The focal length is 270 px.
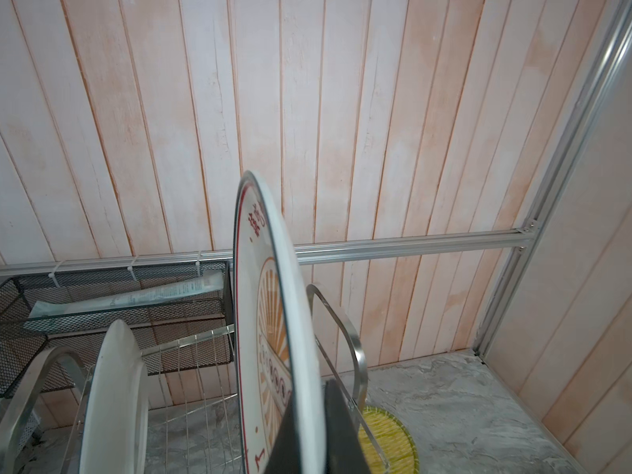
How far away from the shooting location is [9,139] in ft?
1.263

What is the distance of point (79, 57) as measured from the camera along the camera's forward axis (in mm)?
370

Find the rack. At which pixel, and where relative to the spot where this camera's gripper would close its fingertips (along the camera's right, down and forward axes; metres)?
(358, 360), offset (0.048, 0.080, 0.207)

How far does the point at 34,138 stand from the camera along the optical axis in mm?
392

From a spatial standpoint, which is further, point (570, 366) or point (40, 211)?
point (570, 366)

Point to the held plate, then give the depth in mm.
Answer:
(271, 328), 160 mm

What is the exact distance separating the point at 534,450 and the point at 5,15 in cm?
115.2

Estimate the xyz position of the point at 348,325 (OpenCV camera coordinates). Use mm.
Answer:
(39, 100, 320)

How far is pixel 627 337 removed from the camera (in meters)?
0.525

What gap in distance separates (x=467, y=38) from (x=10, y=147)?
2.448ft

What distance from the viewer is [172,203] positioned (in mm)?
475

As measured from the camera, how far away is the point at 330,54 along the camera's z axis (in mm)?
442

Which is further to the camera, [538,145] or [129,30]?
[538,145]

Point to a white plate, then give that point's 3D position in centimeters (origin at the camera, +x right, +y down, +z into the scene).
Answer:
(117, 401), at (-16.7, 12.9, 22.0)

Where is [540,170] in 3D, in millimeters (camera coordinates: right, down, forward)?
(526, -145, 622)

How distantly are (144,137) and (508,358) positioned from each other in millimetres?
1012

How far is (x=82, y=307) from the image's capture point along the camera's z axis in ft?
1.274

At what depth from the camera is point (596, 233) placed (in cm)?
56.4

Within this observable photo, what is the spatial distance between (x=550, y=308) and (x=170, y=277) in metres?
0.864

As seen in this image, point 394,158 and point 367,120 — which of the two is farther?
point 394,158
